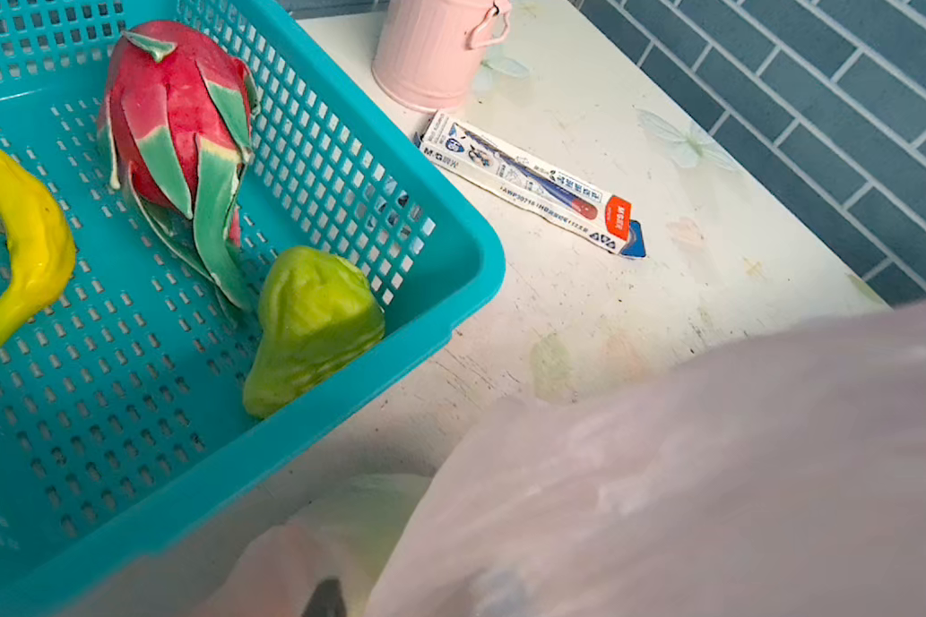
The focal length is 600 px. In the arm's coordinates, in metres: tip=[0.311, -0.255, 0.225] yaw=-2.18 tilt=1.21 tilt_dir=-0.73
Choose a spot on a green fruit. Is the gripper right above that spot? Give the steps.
Green fruit: at (319, 313)
Where the gripper would land: below the picture
Offset right in the picture: about 0.002 m
Offset up in the picture: about 0.154 m
Picture right, in the arm's axes = (cos(yaw), sin(yaw)) = (cos(-2.18), sin(-2.18)) = (-0.572, -0.820)
Picture up, in the arm's axes = (-sin(yaw), cos(yaw)) = (0.820, -0.572)
Move = offset right * picture right + offset up * picture up = 0.002 * (-0.572, -0.820) + 0.154 * (0.820, -0.572) = (0.125, -0.090) m
New position = tip + move = (0.311, -0.255) + (0.125, -0.090) = (0.436, -0.345) m
Length of the move = sqrt(0.125^2 + (-0.090)^2) = 0.154 m
Lined up (within 0.02 m)? 0.154 >= 0.02, so no
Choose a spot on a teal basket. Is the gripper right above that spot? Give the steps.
Teal basket: at (2, 475)
Where the gripper would land: below the picture
Offset right in the picture: about -0.125 m
Offset up in the picture: about 0.090 m
Picture right, in the arm's axes = (cos(yaw), sin(yaw)) = (cos(-2.18), sin(-2.18)) = (-0.572, -0.820)
Picture up, in the arm's axes = (-sin(yaw), cos(yaw)) = (0.820, -0.572)
Move = offset right * picture right + offset up * picture up = -0.125 * (-0.572, -0.820) + 0.090 * (0.820, -0.572) = (0.145, 0.051) m
New position = tip + move = (0.311, -0.255) + (0.145, 0.051) = (0.456, -0.204) m
Length of the move = sqrt(0.145^2 + 0.051^2) = 0.154 m
Lined up (within 0.02 m)? 0.154 >= 0.02, so no
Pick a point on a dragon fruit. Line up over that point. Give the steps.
Dragon fruit: at (181, 94)
Where the gripper would land: below the picture
Offset right in the picture: about -0.089 m
Offset up in the picture: about 0.257 m
Picture right, in the arm's axes = (cos(yaw), sin(yaw)) = (cos(-2.18), sin(-2.18)) = (-0.572, -0.820)
Picture up, in the arm's axes = (-sin(yaw), cos(yaw)) = (0.820, -0.572)
Move = offset right * picture right + offset up * picture up = -0.089 * (-0.572, -0.820) + 0.257 * (0.820, -0.572) = (0.262, -0.074) m
New position = tip + move = (0.311, -0.255) + (0.262, -0.074) = (0.573, -0.329) m
Length of the move = sqrt(0.262^2 + (-0.074)^2) = 0.272 m
Lined up before moving (within 0.02 m)? 0.272 >= 0.02, so no
